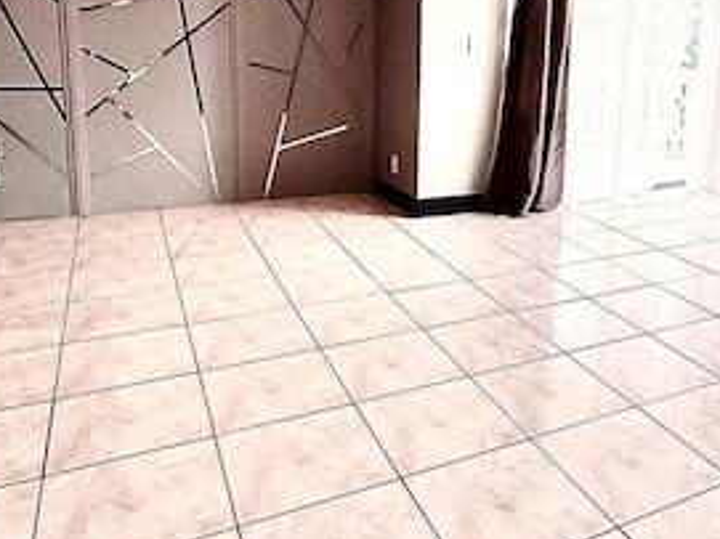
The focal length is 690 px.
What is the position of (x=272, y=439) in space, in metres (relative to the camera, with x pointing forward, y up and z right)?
(2.36, -0.50, -0.23)

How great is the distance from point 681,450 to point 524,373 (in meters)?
0.65

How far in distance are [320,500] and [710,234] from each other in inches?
128

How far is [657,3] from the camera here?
4704 millimetres

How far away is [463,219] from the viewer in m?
4.57

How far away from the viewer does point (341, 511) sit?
2031mm

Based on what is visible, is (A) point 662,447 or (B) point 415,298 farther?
(B) point 415,298

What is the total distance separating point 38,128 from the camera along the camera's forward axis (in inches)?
179

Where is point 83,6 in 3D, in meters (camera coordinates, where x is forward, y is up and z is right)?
(4.39, 1.62, -1.59)

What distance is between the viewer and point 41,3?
14.2 feet

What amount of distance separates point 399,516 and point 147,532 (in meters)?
0.63

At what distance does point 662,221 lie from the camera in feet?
14.6

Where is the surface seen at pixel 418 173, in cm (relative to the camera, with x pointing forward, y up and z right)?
(457, 65, 43)

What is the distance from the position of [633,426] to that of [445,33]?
2.92 metres

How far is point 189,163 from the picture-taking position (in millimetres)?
4888

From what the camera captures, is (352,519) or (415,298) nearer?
(352,519)

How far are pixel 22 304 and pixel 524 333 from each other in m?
2.18

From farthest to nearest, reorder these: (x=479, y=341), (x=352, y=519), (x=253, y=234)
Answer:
1. (x=253, y=234)
2. (x=479, y=341)
3. (x=352, y=519)

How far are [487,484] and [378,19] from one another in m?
3.75

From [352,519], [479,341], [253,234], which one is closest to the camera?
[352,519]

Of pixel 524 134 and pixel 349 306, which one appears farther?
pixel 524 134

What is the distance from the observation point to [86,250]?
4130mm

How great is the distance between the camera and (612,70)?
479 cm
